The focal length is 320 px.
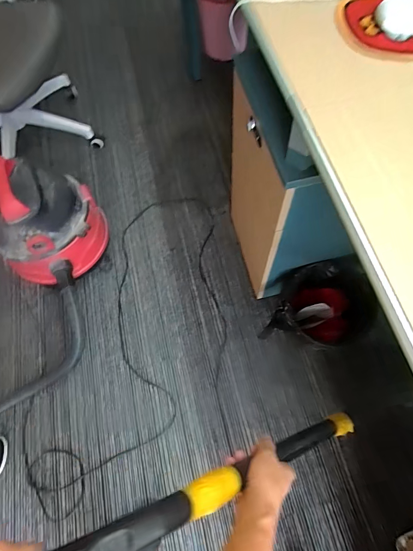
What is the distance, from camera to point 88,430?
3.367ft

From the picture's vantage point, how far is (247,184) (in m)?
1.031

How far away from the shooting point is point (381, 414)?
0.975 m

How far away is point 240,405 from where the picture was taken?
102.3 centimetres

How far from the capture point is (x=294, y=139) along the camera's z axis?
50.0 cm

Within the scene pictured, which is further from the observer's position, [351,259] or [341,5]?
[351,259]

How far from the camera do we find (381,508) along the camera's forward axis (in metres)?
0.901

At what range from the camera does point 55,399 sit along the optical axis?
1.069 m

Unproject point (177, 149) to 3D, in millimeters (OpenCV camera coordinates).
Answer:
(-130, -577, 1454)

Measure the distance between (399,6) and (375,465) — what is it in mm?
1111

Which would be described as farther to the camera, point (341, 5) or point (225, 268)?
point (225, 268)

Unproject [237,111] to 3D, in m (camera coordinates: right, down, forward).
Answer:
(0.084, -0.448, 0.858)

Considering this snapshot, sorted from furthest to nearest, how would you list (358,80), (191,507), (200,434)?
(200,434) → (358,80) → (191,507)

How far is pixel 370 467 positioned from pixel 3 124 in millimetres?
1866

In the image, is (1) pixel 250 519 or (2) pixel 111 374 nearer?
(1) pixel 250 519

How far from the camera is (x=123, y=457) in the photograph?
98.3 centimetres

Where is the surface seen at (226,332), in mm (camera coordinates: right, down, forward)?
(70, 196, 1122)

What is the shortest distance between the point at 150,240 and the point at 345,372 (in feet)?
2.739

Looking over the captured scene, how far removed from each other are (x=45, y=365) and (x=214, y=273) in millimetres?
663

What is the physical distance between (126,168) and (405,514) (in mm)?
1496

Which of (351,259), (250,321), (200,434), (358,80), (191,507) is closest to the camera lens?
(191,507)

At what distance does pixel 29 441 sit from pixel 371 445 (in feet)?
3.405

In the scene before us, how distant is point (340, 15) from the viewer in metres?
0.570
